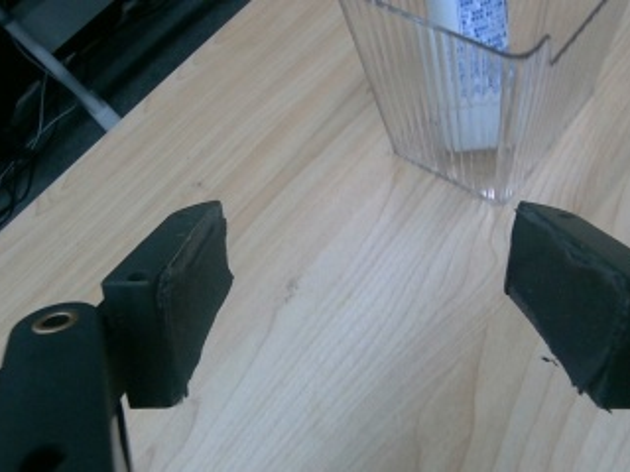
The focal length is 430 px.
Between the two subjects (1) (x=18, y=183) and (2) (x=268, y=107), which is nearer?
(2) (x=268, y=107)

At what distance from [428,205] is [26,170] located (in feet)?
5.642

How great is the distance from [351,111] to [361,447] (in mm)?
211

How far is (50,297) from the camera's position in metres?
0.307

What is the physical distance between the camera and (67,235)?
13.03 inches

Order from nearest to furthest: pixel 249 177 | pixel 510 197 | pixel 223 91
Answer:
pixel 510 197 < pixel 249 177 < pixel 223 91

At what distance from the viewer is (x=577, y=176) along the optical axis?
0.223 metres

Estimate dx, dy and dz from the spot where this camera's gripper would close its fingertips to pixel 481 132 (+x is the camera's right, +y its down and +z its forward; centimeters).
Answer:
(5.7, -4.7, 7.3)

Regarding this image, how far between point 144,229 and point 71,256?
0.201ft

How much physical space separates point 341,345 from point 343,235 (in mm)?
65

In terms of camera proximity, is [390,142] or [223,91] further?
[223,91]

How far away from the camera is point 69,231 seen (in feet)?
1.092

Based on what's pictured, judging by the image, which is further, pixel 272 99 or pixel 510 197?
pixel 272 99

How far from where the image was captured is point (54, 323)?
0.238 feet

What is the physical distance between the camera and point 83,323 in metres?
0.070

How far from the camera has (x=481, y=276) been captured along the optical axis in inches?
8.48

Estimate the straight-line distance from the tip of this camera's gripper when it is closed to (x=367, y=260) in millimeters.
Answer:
131

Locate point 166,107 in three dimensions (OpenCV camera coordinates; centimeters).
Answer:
(-12.5, -10.9, 36.8)

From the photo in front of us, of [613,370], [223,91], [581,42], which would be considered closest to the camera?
[613,370]

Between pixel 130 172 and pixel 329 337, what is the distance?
8.58 inches

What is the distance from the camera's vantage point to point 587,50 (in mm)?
182

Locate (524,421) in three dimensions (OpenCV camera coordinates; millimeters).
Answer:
(92, 81, 181)

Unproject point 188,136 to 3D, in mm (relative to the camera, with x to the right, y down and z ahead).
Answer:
(-99, -78, 340)

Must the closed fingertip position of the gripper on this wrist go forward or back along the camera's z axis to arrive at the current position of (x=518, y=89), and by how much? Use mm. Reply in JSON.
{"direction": "forward", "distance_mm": 38}

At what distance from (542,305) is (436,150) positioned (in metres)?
0.149

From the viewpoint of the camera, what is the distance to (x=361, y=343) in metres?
0.220

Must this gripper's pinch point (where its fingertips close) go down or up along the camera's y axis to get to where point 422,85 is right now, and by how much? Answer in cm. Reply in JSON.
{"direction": "up", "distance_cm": 6.8}
